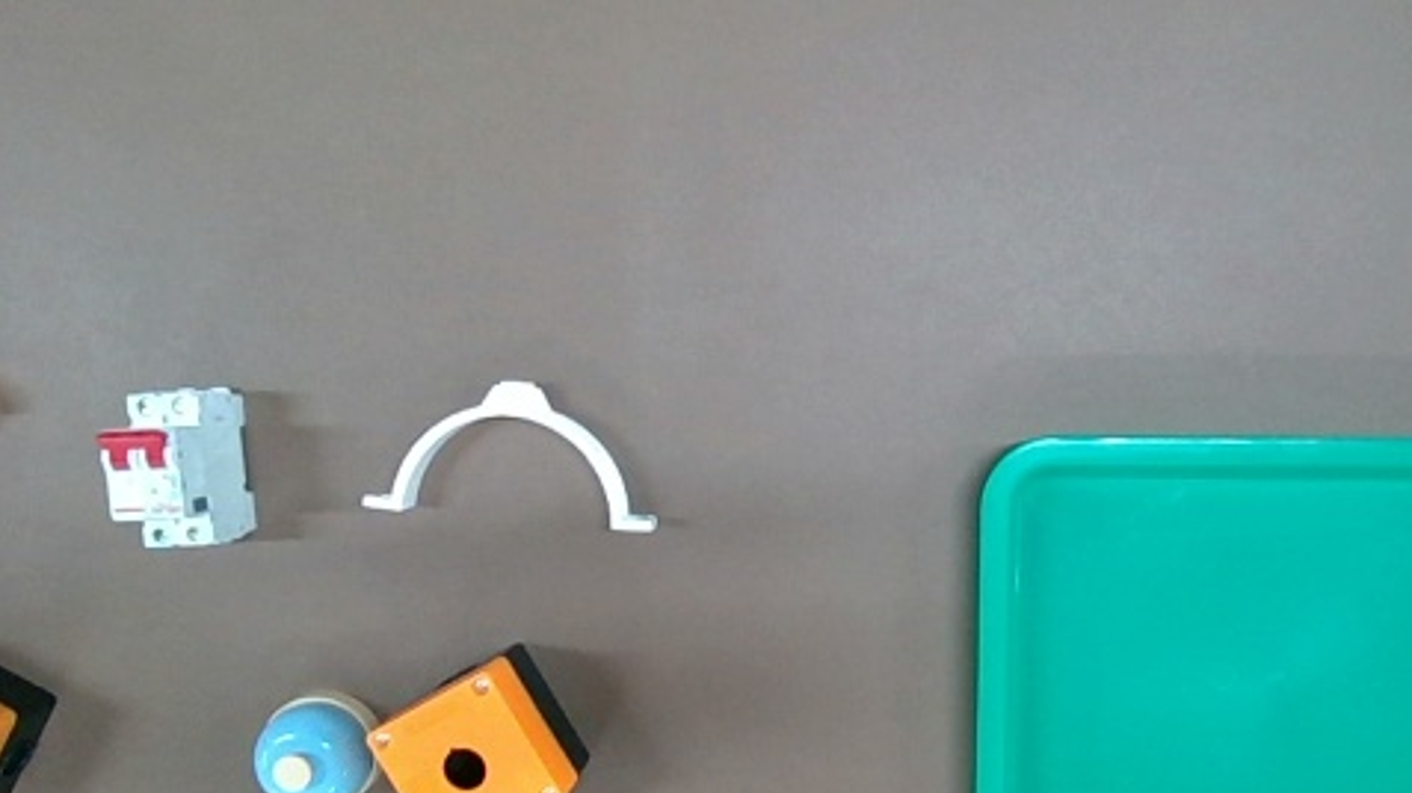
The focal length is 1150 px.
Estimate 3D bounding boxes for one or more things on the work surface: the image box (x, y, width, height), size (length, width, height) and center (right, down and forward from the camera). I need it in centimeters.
- white circuit breaker: [98, 388, 160, 159], [7.7, 4.5, 6.8], [-25.9, 3.7, 61.6] cm
- white curved handle: [361, 382, 296, 151], [14.6, 7.2, 2.1], [-9.7, 3.0, 61.8] cm

